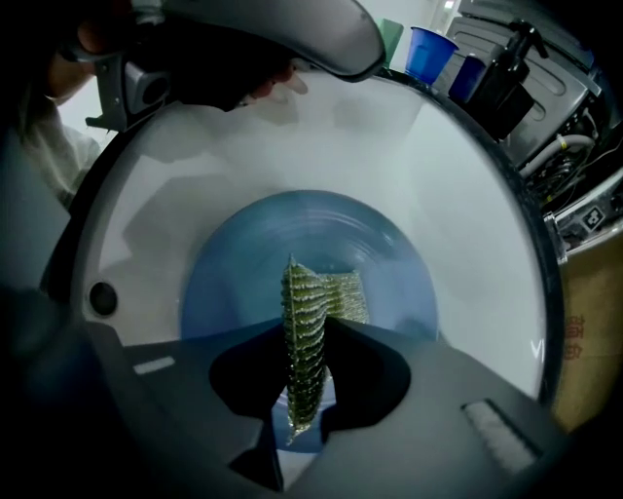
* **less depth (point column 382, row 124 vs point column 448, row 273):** point column 448, row 273
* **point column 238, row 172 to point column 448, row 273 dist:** 25.2cm
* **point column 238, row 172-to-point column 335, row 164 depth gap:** 2.9cm
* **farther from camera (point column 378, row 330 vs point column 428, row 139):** point column 428, row 139
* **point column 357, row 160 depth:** 16.8cm
